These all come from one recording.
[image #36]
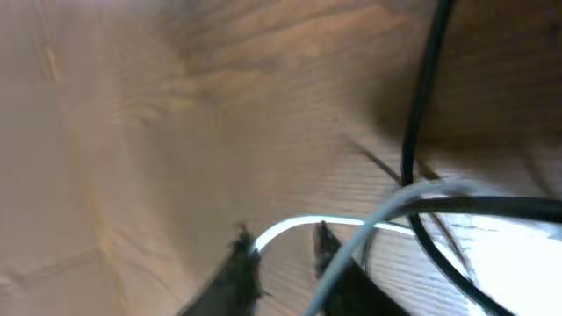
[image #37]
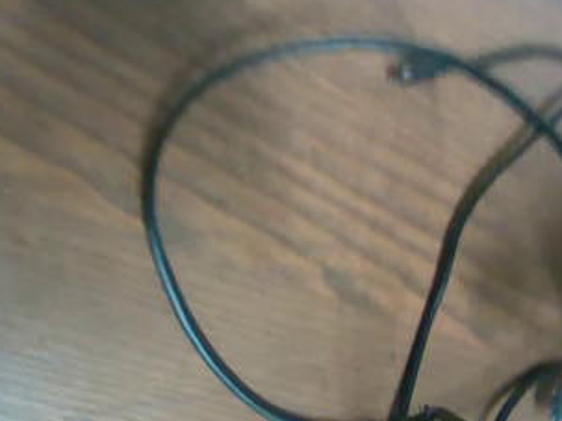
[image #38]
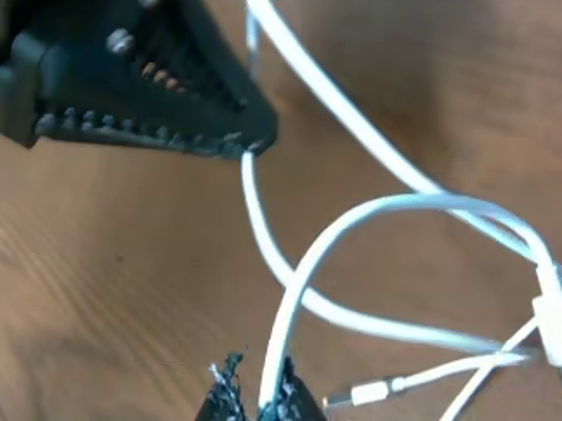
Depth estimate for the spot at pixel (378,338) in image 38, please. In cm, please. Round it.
25 cm

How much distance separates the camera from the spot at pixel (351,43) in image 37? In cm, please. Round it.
28 cm

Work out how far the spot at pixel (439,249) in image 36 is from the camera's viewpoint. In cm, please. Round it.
12 cm

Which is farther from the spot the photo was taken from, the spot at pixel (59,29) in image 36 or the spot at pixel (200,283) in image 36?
the spot at pixel (59,29) in image 36

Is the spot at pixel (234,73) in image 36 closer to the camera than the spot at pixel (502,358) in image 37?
yep

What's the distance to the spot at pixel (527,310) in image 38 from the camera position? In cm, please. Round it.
23 cm

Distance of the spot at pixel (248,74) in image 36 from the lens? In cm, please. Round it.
18 cm

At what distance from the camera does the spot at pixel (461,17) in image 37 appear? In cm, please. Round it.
32 cm

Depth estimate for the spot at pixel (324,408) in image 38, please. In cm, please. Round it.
25 cm

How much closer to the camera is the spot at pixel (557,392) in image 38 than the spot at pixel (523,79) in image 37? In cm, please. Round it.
13 cm

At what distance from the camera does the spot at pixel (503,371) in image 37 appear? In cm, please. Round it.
32 cm

